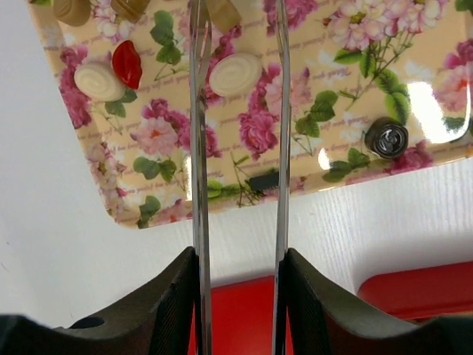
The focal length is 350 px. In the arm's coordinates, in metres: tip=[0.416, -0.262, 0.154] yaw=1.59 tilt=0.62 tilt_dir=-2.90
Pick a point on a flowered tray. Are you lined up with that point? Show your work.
Flowered tray: pixel (412, 61)
Spot straight below the gripper: (266, 196)
Error right in the picture ≈ 0.095 m
Error up in the picture ≈ 0.094 m
Picture right, in the arm's axes = (cos(yaw), sin(yaw)) = (cos(1.59), sin(1.59)) = (-0.019, 1.000)
Picture up, in the arm's axes = (-sin(yaw), cos(yaw)) = (-1.000, -0.019)
Move = error right × picture right + error up × picture up = 0.095 × (-0.019, 1.000) + 0.094 × (-1.000, -0.019) = (-0.096, 0.093) m
Target = tip + move = (0.416, -0.262) + (-0.096, 0.093) = (0.320, -0.169) m
Length of the move = √((-0.096)² + 0.093²) = 0.134 m
Lined up (within 0.02 m)? 0.134 ≥ 0.02, so no
